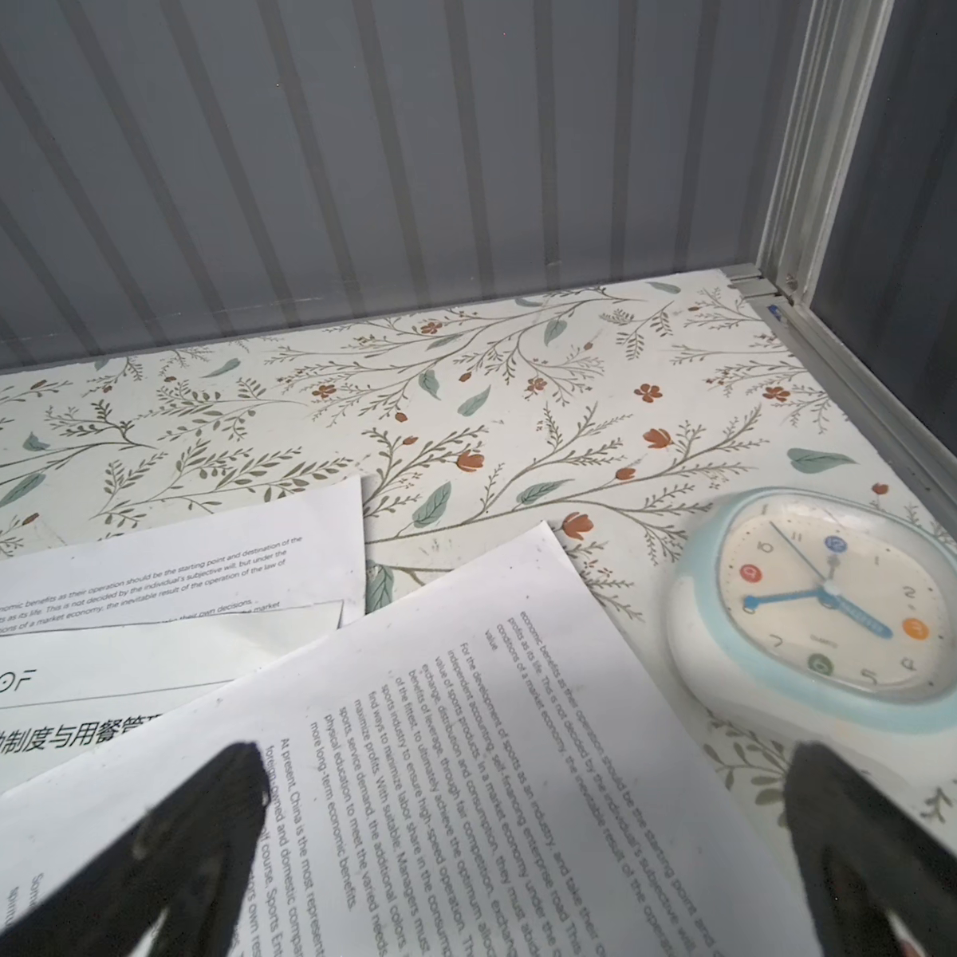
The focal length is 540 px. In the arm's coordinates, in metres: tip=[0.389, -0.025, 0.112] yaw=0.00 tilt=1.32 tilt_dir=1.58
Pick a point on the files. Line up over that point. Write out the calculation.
Files: at (369, 705)
Spot straight below the gripper: (544, 918)
Offset right in the image ≈ -0.067 m
Offset up in the image ≈ 0.064 m
Image right, in the arm's axes = (cos(yaw), sin(yaw)) = (cos(0.00), sin(0.00)) = (1.000, 0.000)
Image up, in the arm's axes = (-sin(yaw), cos(yaw)) = (0.000, 1.000)
Move = offset right × image right + offset up × image up = -0.067 × (1.000, 0.000) + 0.064 × (0.000, 1.000) = (-0.067, 0.064) m
Goal = tip + move = (0.389, -0.025) + (-0.067, 0.064) = (0.322, 0.039) m
Distance to move = √((-0.067)² + 0.064²) = 0.093 m
Lined up already (within 0.02 m)? 0.093 ≥ 0.02, so no
